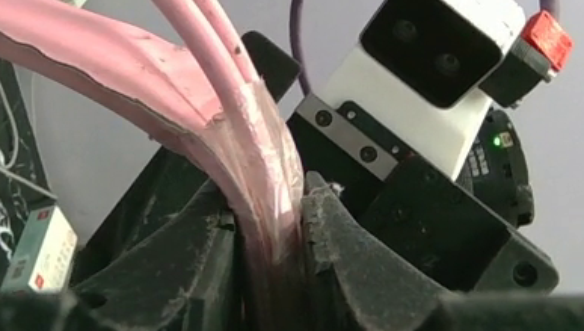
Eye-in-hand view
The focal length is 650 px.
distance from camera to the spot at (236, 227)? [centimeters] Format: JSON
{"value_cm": 11.2}

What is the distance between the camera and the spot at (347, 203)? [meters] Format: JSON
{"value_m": 0.236}

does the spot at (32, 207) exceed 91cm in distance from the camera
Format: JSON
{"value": false}

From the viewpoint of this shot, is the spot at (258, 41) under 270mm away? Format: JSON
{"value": true}

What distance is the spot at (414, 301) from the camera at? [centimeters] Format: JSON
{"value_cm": 7.5}

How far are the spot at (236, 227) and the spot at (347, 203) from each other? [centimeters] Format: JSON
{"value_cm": 12.7}

